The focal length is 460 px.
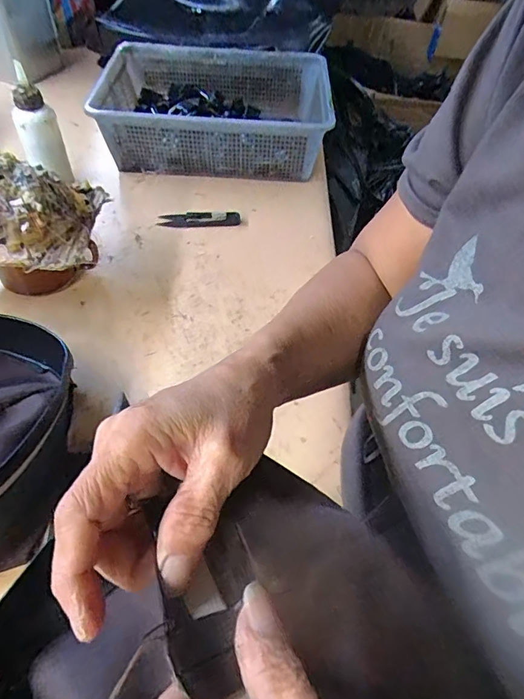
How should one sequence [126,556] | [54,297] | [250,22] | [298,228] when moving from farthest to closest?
1. [250,22]
2. [298,228]
3. [54,297]
4. [126,556]

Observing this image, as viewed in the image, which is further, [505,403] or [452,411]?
[452,411]

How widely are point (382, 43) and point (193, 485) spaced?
236.3 cm

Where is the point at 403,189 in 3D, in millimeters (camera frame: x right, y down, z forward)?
(86, -97, 278)

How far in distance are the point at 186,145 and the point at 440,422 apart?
50.5 centimetres

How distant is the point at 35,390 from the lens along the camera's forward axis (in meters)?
0.382

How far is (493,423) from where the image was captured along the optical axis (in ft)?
0.639

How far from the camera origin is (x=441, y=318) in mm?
231

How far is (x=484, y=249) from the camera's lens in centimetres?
22.0

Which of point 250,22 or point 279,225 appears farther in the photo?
point 250,22

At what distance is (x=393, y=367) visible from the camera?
24.8cm

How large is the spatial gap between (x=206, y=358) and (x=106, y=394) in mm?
94

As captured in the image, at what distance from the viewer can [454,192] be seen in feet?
0.783

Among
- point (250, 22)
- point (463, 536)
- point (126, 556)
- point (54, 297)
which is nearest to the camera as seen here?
point (126, 556)

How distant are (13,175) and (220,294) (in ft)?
0.696

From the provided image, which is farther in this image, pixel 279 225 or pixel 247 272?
pixel 279 225

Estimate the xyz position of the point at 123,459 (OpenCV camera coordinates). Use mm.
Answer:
(-50, 40, 166)

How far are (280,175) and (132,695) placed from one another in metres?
0.566

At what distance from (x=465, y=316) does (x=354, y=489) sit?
150 mm

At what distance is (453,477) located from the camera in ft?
0.683

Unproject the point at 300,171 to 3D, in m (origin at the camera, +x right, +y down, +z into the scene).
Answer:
(0.051, -0.237, 0.609)

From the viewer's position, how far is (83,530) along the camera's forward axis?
154 mm

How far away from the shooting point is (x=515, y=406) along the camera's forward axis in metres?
0.187
